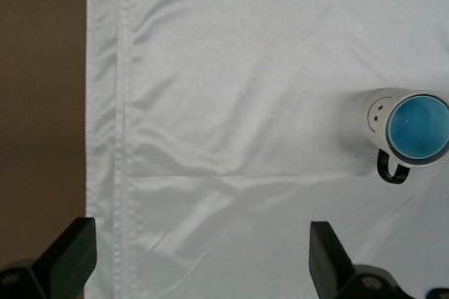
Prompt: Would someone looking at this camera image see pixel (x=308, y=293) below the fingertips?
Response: Yes.

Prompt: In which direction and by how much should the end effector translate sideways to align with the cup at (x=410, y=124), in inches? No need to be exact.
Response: From here, 9 in right.

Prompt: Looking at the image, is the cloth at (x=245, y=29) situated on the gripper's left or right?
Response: I'd say right.

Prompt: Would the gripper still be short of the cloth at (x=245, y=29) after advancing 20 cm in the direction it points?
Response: Yes

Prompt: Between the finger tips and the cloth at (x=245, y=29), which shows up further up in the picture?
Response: The cloth at (x=245, y=29) is further up in the picture.

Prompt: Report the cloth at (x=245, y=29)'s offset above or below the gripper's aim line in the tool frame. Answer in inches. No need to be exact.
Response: Go 5 in up.

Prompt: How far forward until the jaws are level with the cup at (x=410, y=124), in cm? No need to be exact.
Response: Around 27 cm to go.

